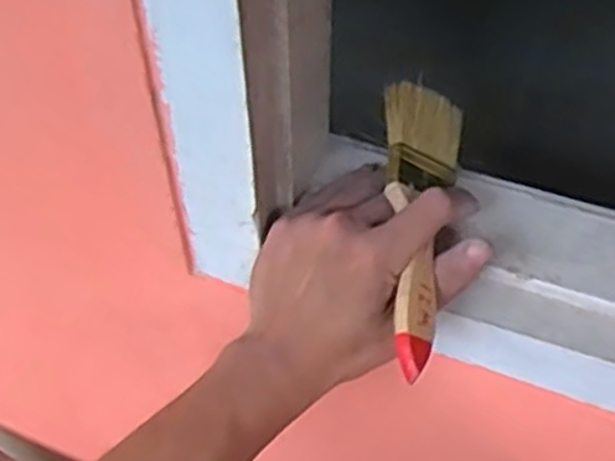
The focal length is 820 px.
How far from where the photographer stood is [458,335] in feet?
1.476

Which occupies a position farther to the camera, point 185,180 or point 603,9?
point 603,9

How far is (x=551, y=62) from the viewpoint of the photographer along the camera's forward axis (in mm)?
1384

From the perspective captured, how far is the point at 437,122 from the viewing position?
1.542ft

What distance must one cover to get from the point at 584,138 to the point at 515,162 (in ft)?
0.497

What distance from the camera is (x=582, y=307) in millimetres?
447

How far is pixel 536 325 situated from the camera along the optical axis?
17.56 inches

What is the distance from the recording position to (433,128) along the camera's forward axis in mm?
467

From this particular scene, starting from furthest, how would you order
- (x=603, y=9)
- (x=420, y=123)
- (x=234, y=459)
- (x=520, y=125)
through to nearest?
(x=603, y=9), (x=520, y=125), (x=420, y=123), (x=234, y=459)

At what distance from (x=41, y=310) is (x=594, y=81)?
0.968 m

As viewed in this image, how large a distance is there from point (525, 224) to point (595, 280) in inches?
1.94

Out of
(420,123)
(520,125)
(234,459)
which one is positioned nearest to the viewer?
(234,459)

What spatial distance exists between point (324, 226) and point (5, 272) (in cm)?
68.2

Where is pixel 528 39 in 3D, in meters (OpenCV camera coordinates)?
(0.374, -0.324, 1.397)

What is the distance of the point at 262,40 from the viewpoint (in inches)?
14.63

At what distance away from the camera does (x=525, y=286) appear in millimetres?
453

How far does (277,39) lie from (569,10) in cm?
122.2

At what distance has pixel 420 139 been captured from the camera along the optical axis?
18.18 inches

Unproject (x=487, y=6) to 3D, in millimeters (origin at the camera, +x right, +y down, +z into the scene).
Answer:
(304, -377, 1391)

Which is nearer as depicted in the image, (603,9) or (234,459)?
(234,459)

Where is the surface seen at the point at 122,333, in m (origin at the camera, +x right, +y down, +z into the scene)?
(-0.249, 0.139, 1.101)

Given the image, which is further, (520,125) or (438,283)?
(520,125)

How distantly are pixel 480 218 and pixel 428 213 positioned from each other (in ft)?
0.195
